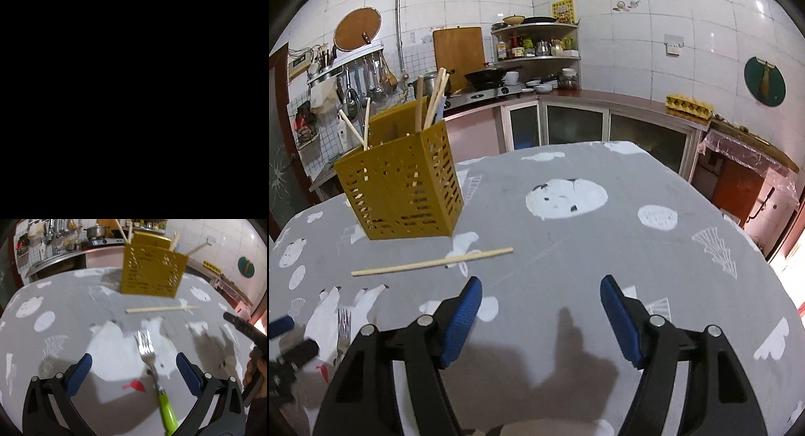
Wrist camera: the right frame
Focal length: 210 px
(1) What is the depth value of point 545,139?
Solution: 1528 mm.
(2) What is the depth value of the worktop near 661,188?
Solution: 303 mm.
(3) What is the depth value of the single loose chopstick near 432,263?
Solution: 215 mm.
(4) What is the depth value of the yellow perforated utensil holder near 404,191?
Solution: 212 mm.
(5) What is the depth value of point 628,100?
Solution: 1085 mm.
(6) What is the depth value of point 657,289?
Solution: 169 mm.
